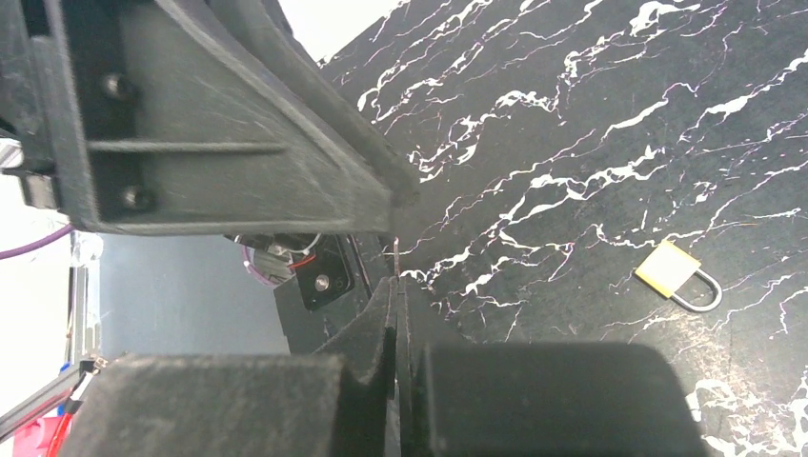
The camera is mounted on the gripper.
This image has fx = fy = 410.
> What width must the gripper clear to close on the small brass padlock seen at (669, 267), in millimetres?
Best guess: 34 millimetres.
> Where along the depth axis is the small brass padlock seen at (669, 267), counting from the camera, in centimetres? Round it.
The depth is 32 centimetres.
